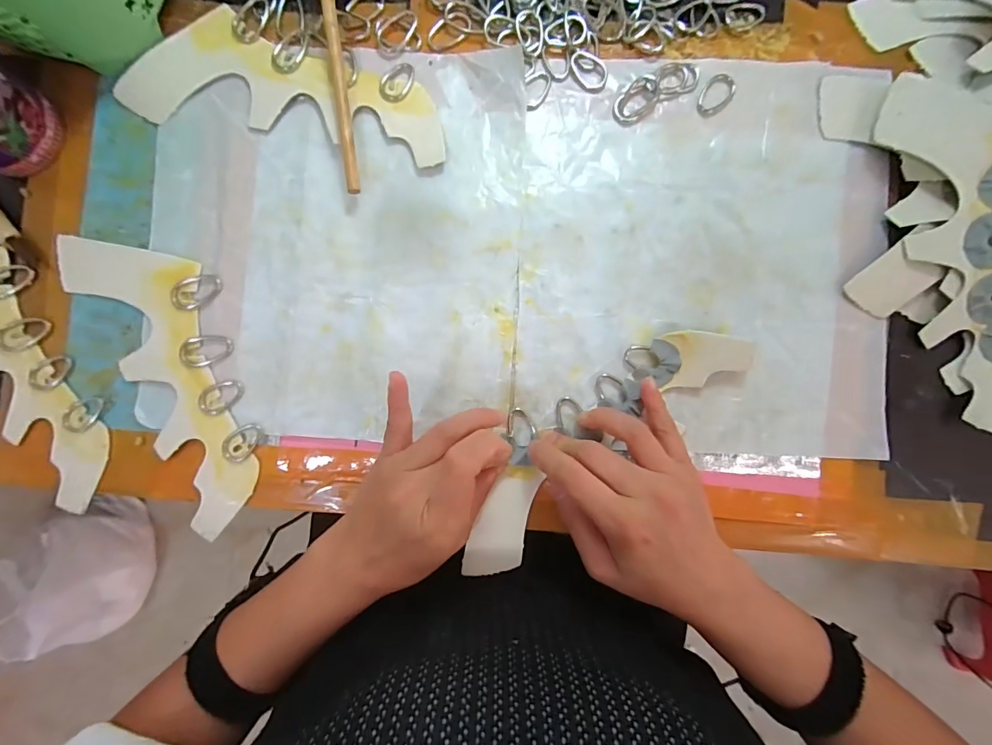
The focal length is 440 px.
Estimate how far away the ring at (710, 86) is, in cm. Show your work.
Edge pixels: (732, 77), (698, 113)
Actual span ≈ 3.4 cm
Span in pixels = sqrt((732 - 698)^2 + (113 - 77)^2) = 50 px
Distance = focal length * actual span / span in pixels = 440 * 3.4 / 50 = 29.9 cm
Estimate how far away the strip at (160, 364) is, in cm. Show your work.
Edge pixels: (60, 235), (220, 532)
Actual span ≈ 23.1 cm
Span in pixels = sqrt((220 - 60)^2 + (532 - 235)^2) = 337 px
Distance = focal length * actual span / span in pixels = 440 * 23.1 / 337 = 30.2 cm
